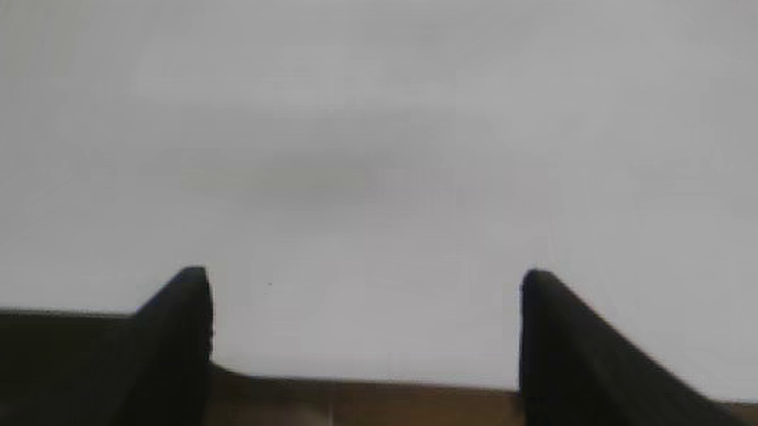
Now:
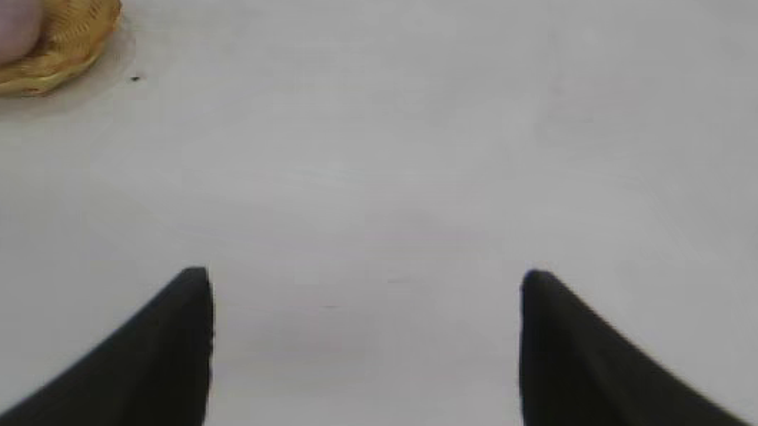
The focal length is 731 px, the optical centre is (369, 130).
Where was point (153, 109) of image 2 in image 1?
out of view
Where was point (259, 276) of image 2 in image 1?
[260, 117]
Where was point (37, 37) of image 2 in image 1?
out of view
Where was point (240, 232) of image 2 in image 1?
[235, 70]
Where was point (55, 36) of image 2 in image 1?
out of view
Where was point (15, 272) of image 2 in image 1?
[3, 128]
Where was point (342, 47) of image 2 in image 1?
out of view
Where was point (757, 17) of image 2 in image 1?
out of view
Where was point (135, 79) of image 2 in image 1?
out of view
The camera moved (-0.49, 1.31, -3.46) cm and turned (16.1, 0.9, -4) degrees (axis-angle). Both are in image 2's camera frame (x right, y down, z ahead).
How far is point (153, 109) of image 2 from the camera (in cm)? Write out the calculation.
Match in image 1: out of view, so can't triangulate
Depth by eye: about 45.7 cm
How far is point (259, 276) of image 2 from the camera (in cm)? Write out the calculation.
Match in image 1: (260, 117)
Lens distortion: small
With the camera's turn undone = (260, 117) rotated by (-16.1, -0.9, 4) degrees = (238, 319)
Parallax in y = 319 - 276 = 43 px
Pixels from centre = 319 - 130 = 189 px
Depth = (focal length * move down - pixels from centre * move ahead) / parallax = (731 * 1.31 - 189 * (-3.46)) / 43 = (957.61 - (-653.94)) / 43 = 1611.55 / 43 = 37.5 cm
